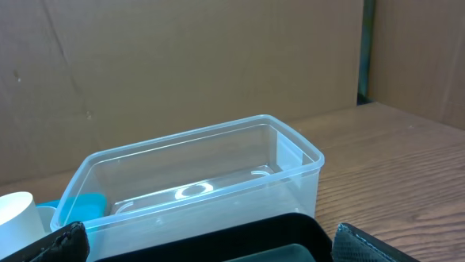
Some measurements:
So is the white cup near (1, 227) left of the fingers, or right of them? left
Along the gripper's pointing direction, would the white cup near (1, 227) lie beyond a 200 millimeters advance? Yes or no? no
